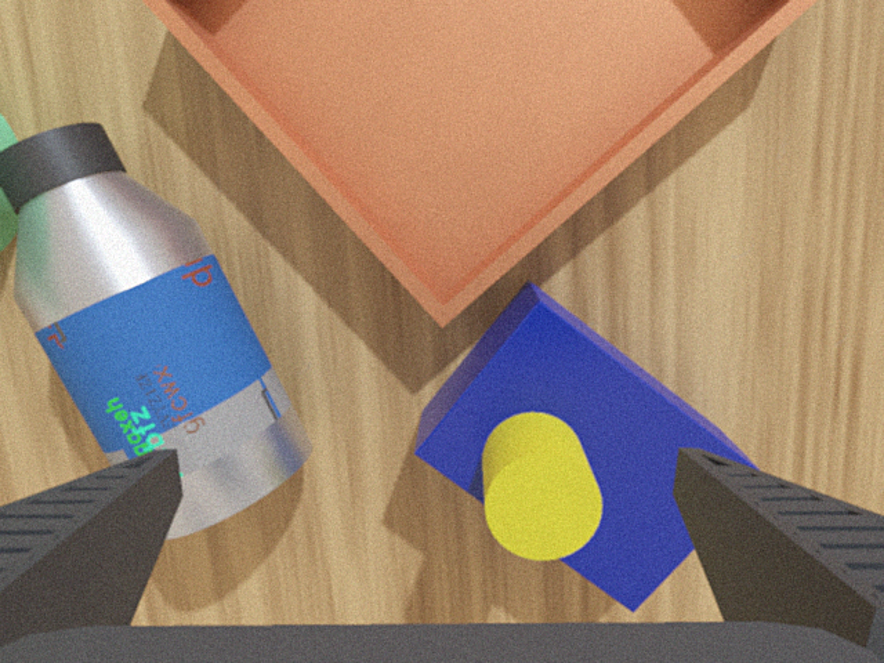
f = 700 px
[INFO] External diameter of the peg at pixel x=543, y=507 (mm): 27
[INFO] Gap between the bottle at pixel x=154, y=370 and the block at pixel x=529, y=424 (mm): 31
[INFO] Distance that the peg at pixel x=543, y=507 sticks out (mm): 28
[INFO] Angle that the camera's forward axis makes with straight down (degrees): 13
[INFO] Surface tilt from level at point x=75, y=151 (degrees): 48
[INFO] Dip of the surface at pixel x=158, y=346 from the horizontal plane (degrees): 28
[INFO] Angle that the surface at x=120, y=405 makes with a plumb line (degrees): 83
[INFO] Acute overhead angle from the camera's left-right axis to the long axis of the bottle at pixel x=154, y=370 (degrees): 66
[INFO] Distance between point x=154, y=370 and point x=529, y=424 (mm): 95
